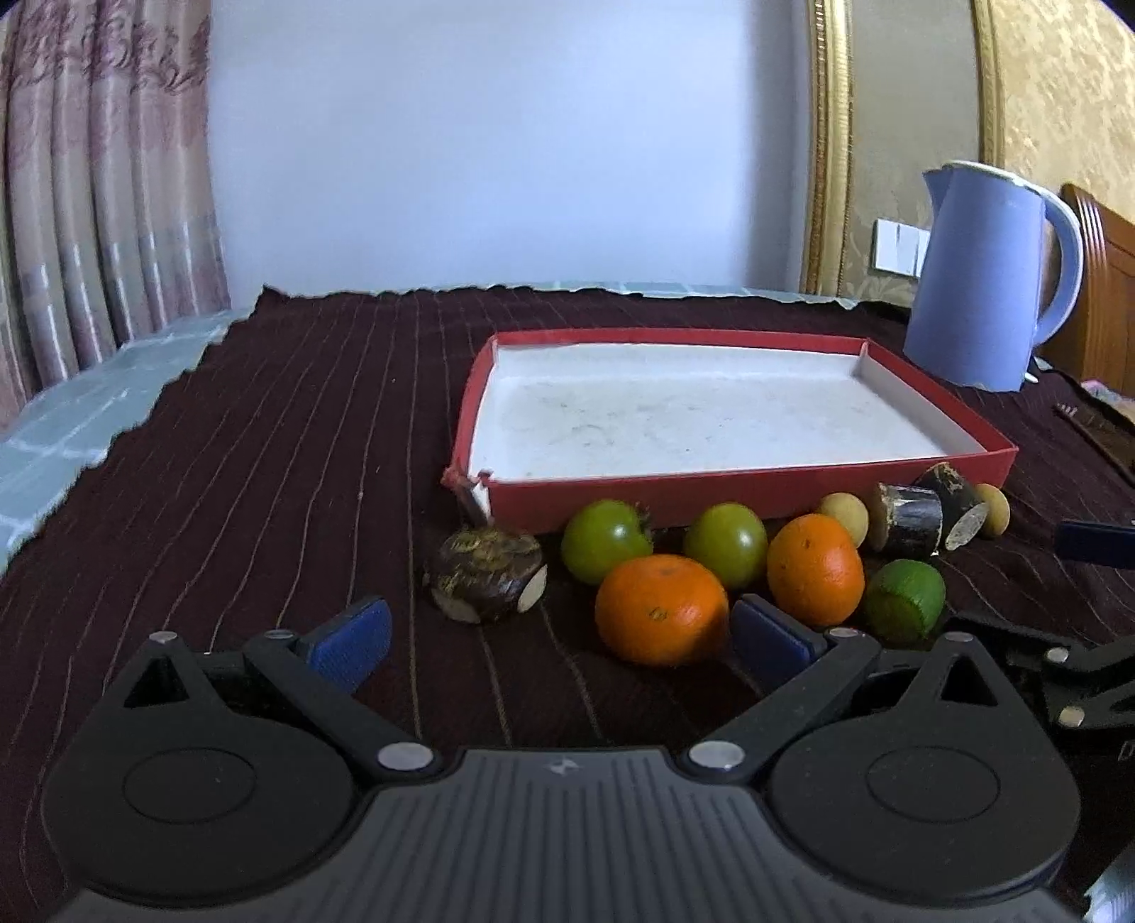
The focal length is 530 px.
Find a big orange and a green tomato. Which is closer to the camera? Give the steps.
Big orange: at (660, 607), depth ≈ 15.4 cm
Green tomato: at (608, 533), depth ≈ 19.5 cm
Compare the depths: 15.4 < 19.5
Closer: big orange
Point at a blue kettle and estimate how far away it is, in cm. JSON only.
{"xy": [979, 321], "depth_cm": 38.7}
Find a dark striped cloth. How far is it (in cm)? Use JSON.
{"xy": [277, 488], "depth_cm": 26.2}
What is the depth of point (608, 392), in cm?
36.5
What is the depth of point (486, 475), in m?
0.213
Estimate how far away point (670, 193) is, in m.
0.853
